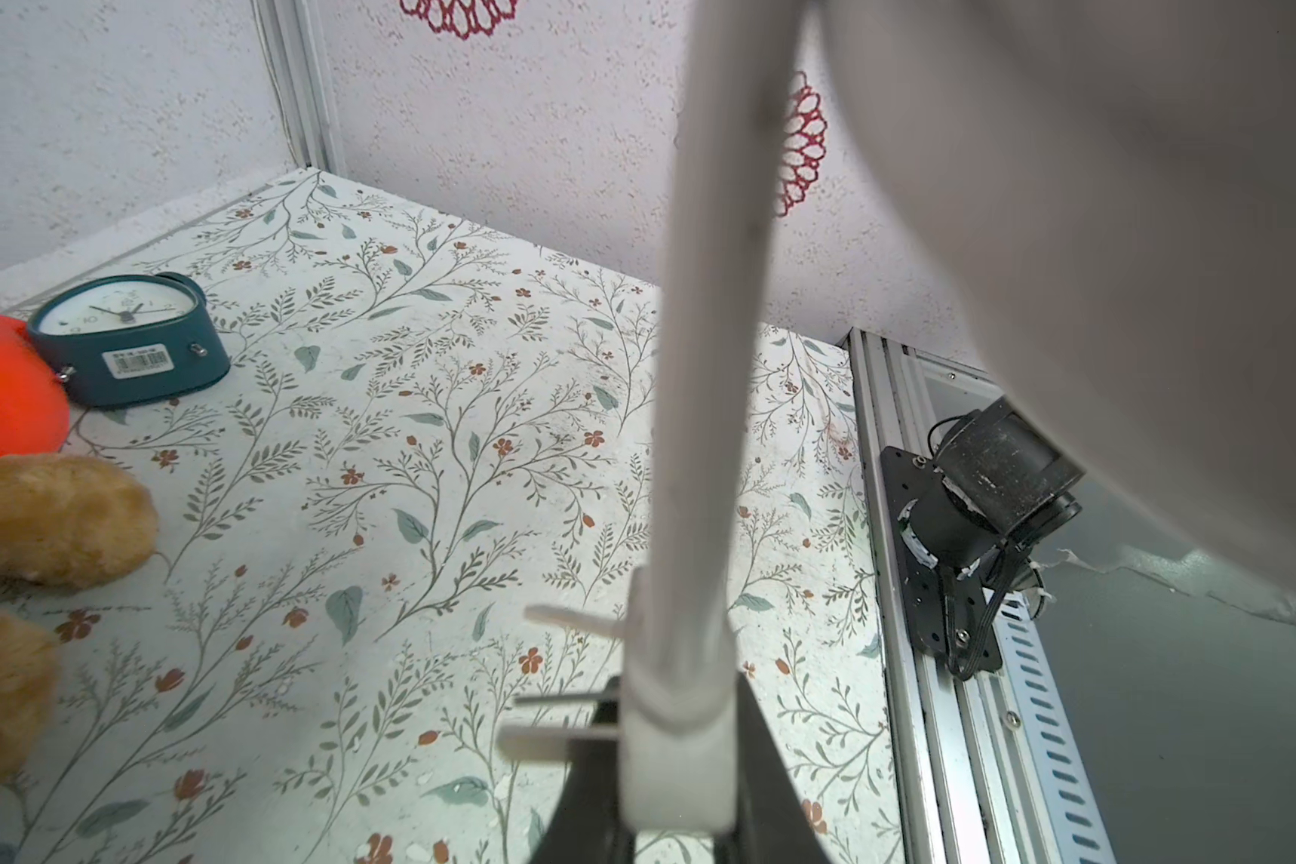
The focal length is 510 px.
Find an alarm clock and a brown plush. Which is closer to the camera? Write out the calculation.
Alarm clock: at (126, 341), depth ≈ 33.3 cm
Brown plush: at (90, 539), depth ≈ 26.3 cm
Compare the depths: 26.3 < 33.3
Closer to the camera: brown plush
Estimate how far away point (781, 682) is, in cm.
33.7
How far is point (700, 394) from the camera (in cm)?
5.8
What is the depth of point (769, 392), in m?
0.540
